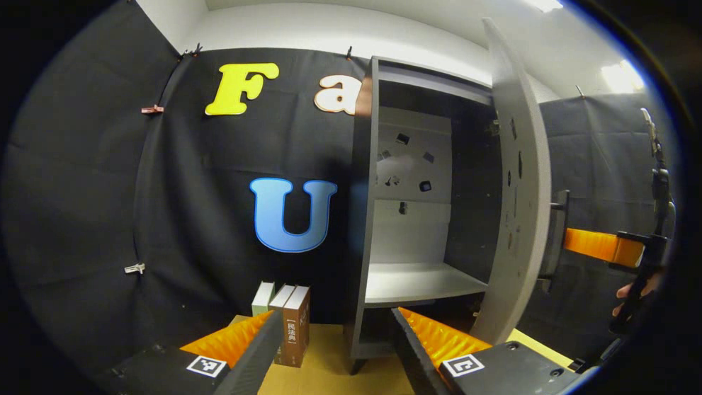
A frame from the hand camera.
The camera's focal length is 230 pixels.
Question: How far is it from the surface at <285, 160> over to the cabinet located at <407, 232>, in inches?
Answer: around 21.7in

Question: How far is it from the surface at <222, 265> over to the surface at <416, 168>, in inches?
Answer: around 33.4in

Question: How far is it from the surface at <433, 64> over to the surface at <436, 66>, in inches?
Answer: around 0.9in

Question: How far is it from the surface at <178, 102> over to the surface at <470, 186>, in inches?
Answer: around 46.4in

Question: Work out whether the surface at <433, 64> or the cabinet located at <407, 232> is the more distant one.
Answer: the surface at <433, 64>

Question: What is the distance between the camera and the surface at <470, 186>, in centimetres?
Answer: around 69.9cm

